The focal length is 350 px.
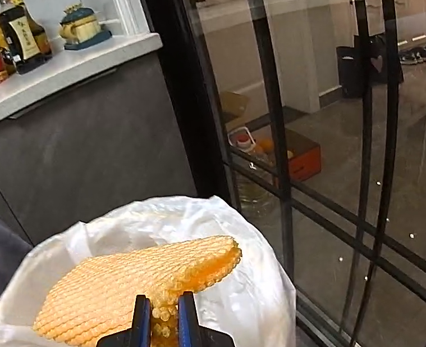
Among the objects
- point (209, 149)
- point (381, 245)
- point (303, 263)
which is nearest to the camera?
point (381, 245)

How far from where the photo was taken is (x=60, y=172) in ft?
2.73

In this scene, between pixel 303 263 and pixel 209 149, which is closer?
pixel 303 263

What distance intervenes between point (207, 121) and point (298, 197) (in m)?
0.30

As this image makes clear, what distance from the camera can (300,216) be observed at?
0.77m

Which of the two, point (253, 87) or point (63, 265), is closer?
point (63, 265)

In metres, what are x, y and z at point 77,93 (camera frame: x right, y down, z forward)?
(-0.321, -0.203, 0.787)

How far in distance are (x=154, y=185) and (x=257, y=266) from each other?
784 mm

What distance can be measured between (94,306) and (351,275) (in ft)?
2.19

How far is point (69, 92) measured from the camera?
30.54 inches

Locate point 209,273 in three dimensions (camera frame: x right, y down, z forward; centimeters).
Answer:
(-0.1, 4.0, 13.5)

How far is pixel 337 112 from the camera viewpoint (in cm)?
54.3

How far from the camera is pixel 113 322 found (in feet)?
0.42

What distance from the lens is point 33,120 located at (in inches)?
29.39

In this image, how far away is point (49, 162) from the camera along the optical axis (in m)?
0.80

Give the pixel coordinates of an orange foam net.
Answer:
(128, 285)

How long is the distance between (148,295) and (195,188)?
3.167 feet

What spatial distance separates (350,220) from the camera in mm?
627
